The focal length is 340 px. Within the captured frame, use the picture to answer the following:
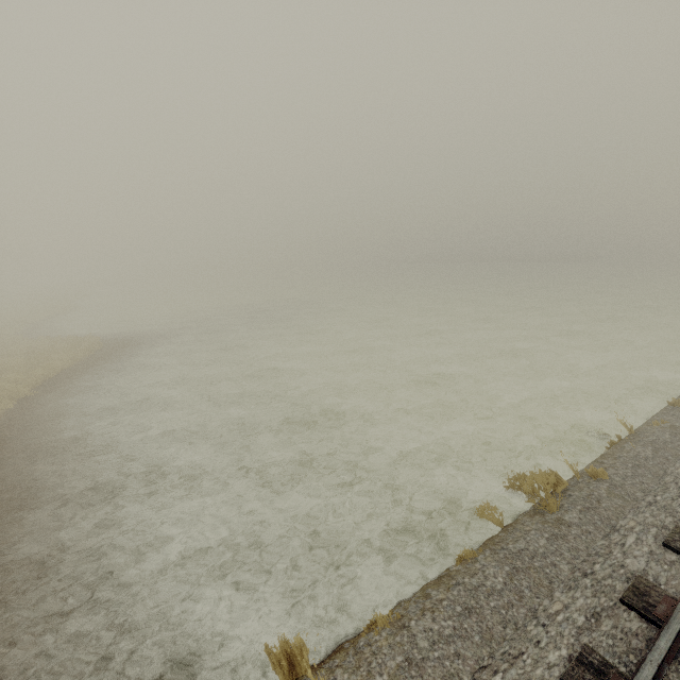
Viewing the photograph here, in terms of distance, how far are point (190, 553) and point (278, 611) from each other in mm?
2104

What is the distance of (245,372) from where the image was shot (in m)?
15.5

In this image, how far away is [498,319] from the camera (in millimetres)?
24188

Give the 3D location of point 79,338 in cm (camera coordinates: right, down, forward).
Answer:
(-1551, -9, 2022)

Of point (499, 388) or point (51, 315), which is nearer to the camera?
point (499, 388)

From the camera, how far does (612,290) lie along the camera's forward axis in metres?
32.0

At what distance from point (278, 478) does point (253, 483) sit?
0.60 meters

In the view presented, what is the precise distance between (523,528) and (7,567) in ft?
29.4

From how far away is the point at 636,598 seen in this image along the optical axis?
4125 millimetres

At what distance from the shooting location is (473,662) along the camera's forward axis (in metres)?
3.77

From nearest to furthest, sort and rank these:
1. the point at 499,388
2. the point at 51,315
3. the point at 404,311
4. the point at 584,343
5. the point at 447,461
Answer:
the point at 447,461 < the point at 499,388 < the point at 584,343 < the point at 404,311 < the point at 51,315

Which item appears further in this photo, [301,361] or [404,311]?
[404,311]

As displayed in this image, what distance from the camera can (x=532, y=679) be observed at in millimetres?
3486

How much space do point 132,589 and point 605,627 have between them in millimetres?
6736

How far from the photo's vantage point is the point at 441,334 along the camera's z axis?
21047 mm

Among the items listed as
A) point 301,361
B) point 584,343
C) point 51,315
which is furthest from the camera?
point 51,315

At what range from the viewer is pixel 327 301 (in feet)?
110

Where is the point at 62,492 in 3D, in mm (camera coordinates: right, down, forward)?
(-6470, 3551, 7918)

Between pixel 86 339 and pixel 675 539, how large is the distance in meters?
26.0

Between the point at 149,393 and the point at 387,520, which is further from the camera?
the point at 149,393
